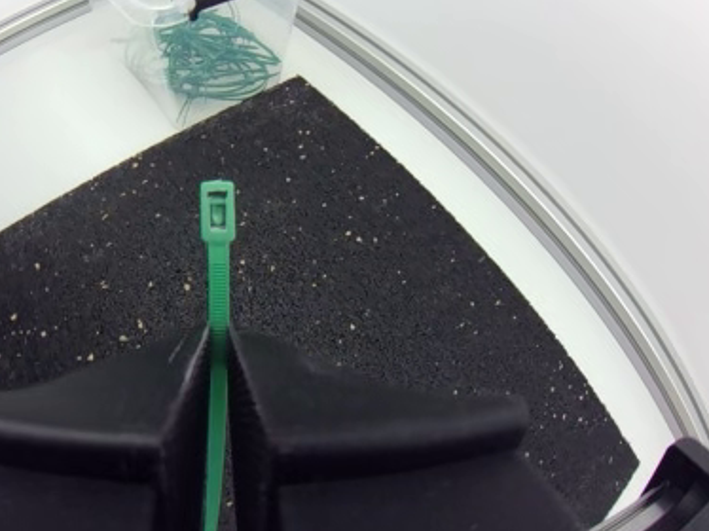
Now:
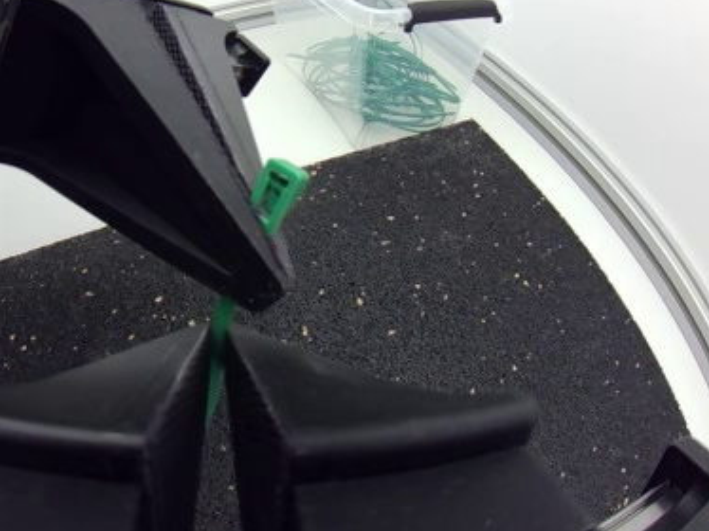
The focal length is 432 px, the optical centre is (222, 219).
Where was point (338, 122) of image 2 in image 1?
[160, 104]
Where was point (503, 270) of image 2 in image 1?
[332, 230]
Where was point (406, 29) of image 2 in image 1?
[191, 17]
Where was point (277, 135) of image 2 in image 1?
[105, 131]
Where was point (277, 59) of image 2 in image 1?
[103, 46]
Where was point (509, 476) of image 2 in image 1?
on the gripper
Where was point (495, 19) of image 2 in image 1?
out of view
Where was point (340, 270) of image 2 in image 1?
[165, 259]
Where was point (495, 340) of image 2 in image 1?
[328, 302]
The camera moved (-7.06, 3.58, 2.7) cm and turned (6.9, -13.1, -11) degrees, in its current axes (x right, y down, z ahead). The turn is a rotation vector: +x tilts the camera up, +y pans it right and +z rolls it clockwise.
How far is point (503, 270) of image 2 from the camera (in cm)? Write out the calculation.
In image 1: (332, 230)
Lens distortion: too large to triangulate
Depth by eye ≈ 31.8 cm
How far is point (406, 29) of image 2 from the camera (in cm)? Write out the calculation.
In image 1: (191, 17)
Lens distortion: too large to triangulate
Depth by eye ≈ 29.8 cm
